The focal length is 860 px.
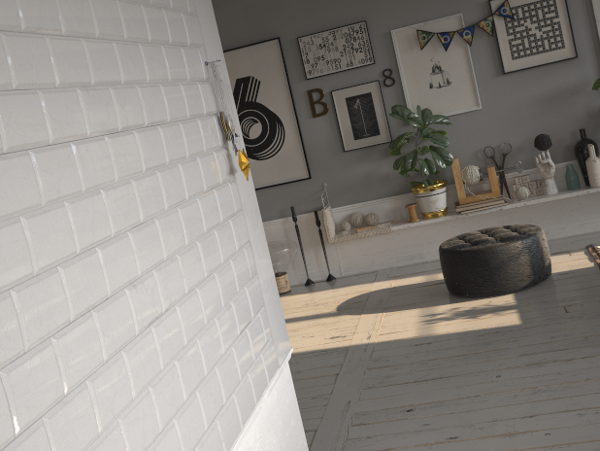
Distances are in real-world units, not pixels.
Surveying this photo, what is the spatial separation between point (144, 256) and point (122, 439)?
482 millimetres

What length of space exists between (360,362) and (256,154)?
286 cm

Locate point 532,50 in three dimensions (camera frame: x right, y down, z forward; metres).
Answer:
(1.85, -1.40, 6.88)

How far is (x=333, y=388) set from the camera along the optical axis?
15.4ft

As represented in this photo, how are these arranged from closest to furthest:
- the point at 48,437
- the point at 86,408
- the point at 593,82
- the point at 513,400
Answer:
the point at 48,437, the point at 86,408, the point at 513,400, the point at 593,82

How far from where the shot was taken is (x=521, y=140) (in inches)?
277

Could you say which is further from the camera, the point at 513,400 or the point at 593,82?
the point at 593,82

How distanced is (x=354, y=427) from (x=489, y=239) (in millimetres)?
2263

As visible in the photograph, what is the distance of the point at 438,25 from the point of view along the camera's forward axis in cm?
698

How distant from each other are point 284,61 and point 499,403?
4.04 m

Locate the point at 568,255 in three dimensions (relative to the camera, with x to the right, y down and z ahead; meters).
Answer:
(1.98, 0.21, 6.48)

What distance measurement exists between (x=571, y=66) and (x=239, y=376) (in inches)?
200

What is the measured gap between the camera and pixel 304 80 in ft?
23.8

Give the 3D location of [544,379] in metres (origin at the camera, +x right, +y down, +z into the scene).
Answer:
(1.15, 0.72, 4.17)

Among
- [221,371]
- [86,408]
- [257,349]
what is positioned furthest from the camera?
[257,349]

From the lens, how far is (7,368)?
1.48 metres

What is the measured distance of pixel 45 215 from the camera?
5.55 feet

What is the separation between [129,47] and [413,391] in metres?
2.67

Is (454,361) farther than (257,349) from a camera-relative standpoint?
Yes

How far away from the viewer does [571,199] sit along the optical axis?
23.2 feet

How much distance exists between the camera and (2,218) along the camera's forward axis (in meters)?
1.54

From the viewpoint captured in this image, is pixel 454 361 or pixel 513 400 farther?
pixel 454 361

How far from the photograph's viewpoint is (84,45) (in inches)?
79.9
